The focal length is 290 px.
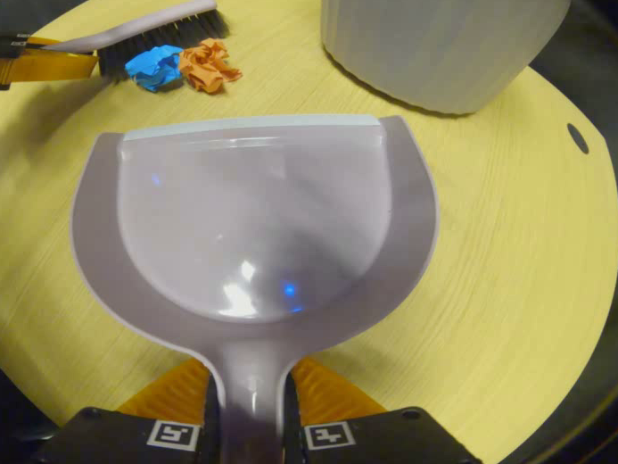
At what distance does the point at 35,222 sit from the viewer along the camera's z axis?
17.4 centimetres

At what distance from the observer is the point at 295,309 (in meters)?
0.160

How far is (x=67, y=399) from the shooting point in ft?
0.429

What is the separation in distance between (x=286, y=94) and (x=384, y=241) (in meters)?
0.162

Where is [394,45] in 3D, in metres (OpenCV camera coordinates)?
(0.074, -0.155, 0.172)

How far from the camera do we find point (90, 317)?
0.515ft

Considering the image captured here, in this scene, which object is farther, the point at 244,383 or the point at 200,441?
the point at 244,383

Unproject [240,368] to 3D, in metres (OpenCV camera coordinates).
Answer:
(-0.028, 0.069, 0.117)

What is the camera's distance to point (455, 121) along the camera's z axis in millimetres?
235

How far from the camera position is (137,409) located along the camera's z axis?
0.240 feet

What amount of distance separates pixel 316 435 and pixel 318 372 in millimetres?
50

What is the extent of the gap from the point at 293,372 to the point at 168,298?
0.088 meters

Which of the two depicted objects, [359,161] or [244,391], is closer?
[244,391]

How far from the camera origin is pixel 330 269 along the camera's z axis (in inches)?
6.70

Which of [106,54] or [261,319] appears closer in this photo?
[261,319]

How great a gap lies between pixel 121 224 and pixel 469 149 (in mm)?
284

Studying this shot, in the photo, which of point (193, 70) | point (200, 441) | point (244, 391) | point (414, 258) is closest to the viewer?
point (200, 441)

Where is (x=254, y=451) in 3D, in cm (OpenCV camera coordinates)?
(-1.5, 10.1, 8.5)

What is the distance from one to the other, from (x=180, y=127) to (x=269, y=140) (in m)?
0.062

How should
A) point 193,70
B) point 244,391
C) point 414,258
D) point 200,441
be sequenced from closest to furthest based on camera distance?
point 200,441, point 244,391, point 414,258, point 193,70

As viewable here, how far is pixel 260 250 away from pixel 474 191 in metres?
0.178

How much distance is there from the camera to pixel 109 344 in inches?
6.00

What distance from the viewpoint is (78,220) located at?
12.9 cm
